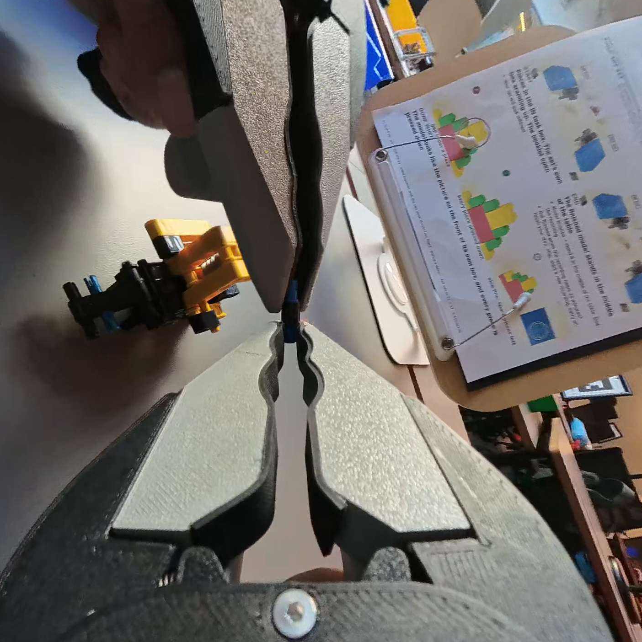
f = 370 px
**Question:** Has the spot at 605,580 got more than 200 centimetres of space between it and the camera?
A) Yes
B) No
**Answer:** B) No

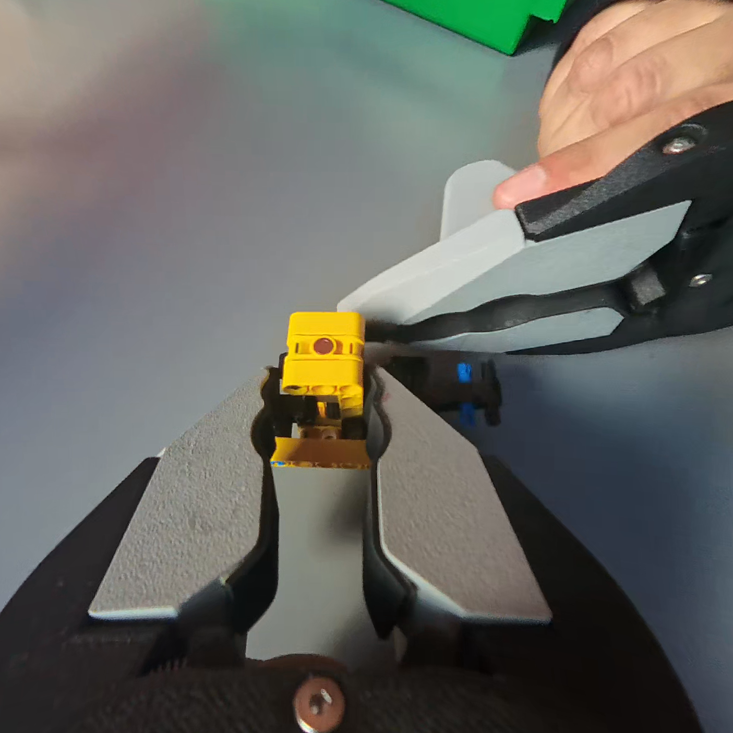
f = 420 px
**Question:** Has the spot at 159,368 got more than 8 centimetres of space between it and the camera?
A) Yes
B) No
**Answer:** A) Yes

